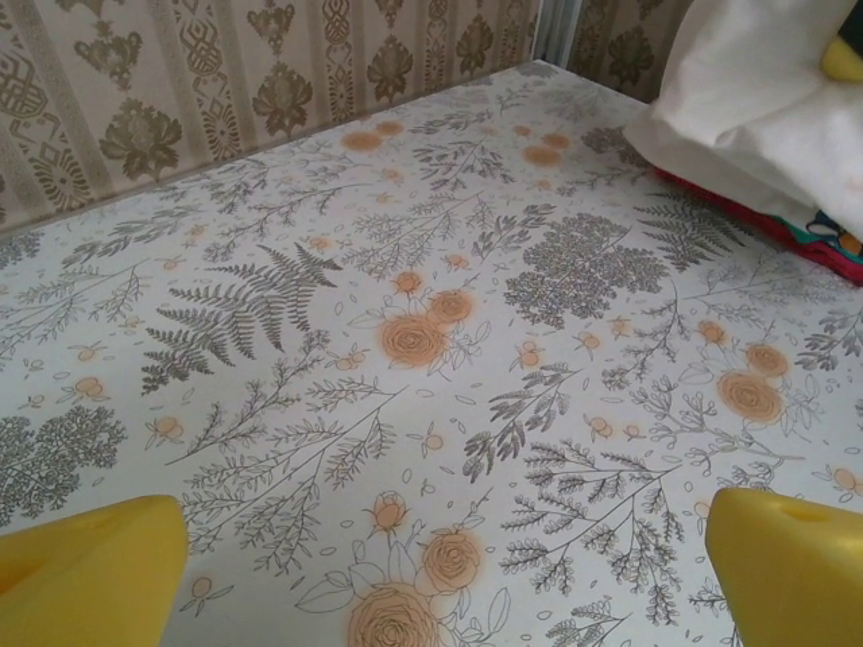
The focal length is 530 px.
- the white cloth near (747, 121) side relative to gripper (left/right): right
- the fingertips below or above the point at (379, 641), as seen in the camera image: above
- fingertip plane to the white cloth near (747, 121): 31.5 cm
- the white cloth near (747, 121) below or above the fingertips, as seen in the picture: above
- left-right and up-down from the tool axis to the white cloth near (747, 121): right 21.2 cm; up 4.1 cm
